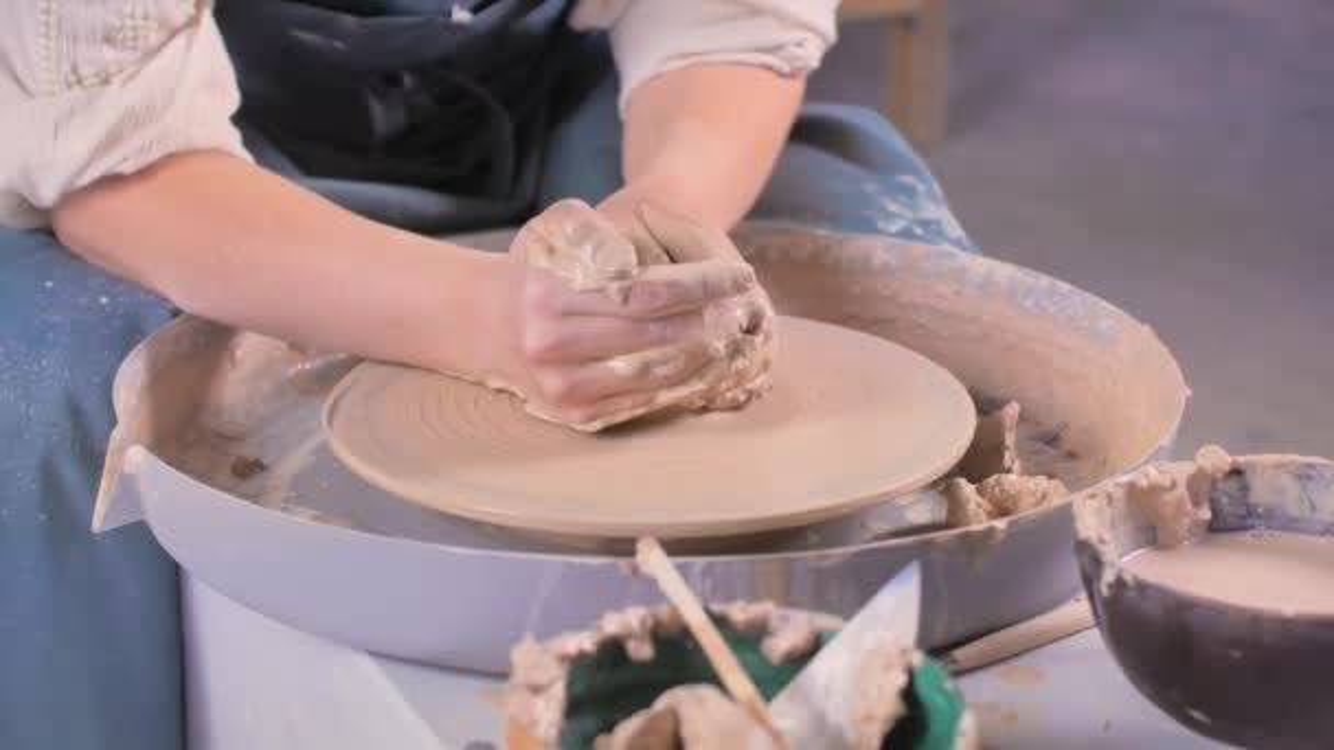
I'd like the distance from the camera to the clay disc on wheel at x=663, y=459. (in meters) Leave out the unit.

1.30

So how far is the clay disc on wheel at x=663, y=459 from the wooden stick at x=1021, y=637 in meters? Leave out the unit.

0.20

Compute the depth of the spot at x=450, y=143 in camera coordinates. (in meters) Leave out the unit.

1.77

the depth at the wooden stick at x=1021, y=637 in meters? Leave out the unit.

1.22

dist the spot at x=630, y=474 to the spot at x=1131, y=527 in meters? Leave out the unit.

0.26

